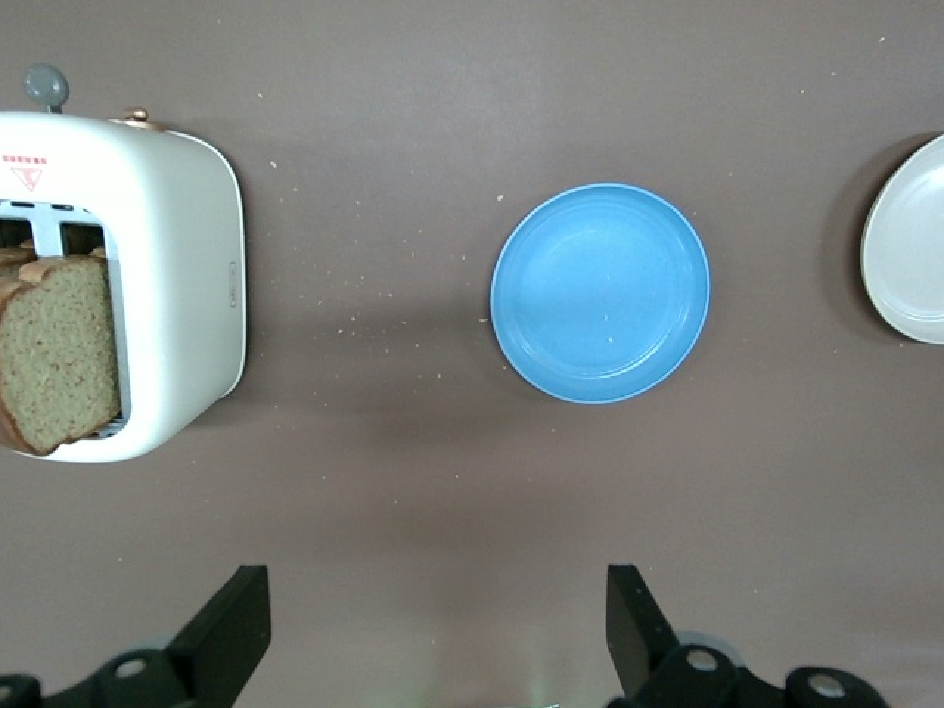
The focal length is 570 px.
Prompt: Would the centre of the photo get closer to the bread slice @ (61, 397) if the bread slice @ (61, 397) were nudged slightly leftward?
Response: no

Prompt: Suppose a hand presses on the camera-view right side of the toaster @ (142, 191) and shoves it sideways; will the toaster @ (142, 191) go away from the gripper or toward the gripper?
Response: away from the gripper

